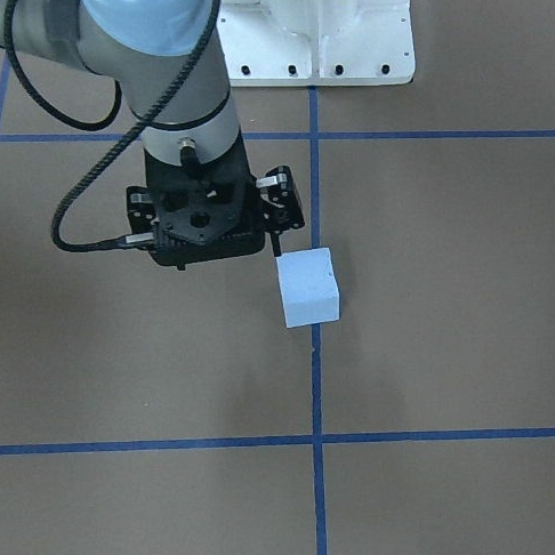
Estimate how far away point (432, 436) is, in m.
0.842
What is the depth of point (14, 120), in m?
0.984
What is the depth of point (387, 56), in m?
1.038
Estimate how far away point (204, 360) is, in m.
0.866
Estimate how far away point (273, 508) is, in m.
0.805
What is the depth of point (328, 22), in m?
1.018
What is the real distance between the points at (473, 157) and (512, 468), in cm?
40.5
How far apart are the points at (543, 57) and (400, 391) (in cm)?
52.3
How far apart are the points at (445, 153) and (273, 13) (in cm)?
29.9
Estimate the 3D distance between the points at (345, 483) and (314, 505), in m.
0.038
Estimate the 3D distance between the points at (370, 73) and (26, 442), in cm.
61.1
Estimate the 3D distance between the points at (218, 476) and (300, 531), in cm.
10.2
